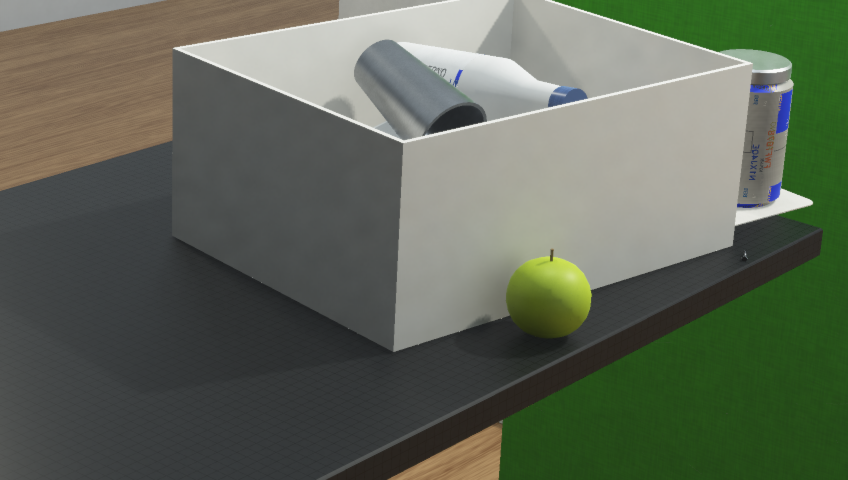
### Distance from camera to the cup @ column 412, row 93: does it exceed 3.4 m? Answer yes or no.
No.

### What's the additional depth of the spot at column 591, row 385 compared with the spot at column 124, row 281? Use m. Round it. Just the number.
0.9

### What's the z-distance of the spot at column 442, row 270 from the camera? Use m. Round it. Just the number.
1.5

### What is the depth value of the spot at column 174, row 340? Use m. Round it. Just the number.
1.5

